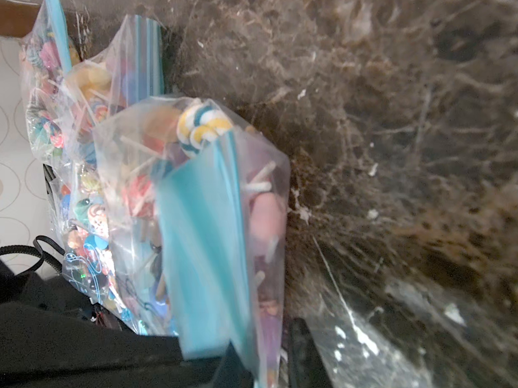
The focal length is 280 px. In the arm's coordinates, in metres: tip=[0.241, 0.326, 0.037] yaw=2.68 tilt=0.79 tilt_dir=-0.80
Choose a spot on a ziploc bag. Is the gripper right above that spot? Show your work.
Ziploc bag: at (47, 55)
Spot straight below the gripper: (318, 297)
Gap right in the image ≈ -0.279 m
Gap up in the image ≈ 0.112 m
Image right, in the arm's axes = (cos(yaw), sin(yaw)) = (cos(2.68), sin(2.68)) = (-0.895, 0.445)
Image up, in the arm's axes = (-sin(yaw), cos(yaw)) = (-0.445, -0.895)
Move = gap right × image right + gap up × image up = -0.279 × (-0.895, 0.445) + 0.112 × (-0.445, -0.895) = (0.200, -0.224) m
New position = tip + move = (0.241, 0.326) + (0.200, -0.224) = (0.441, 0.102) m
Distance to move = √(0.200² + (-0.224)²) = 0.300 m
Lined up (within 0.02 m)? 0.300 ≥ 0.02, so no
